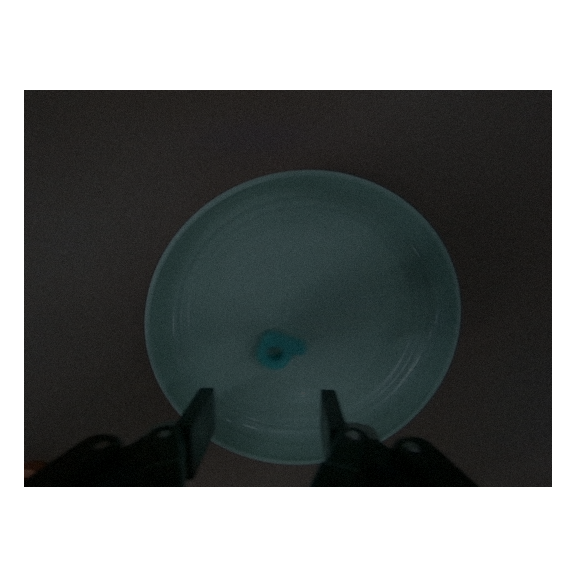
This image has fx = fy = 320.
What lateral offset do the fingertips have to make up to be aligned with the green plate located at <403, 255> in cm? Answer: Right: 8.5 cm
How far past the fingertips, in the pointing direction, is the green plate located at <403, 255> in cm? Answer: 5.0 cm
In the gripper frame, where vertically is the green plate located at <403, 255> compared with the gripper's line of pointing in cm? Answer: Up: 7.6 cm
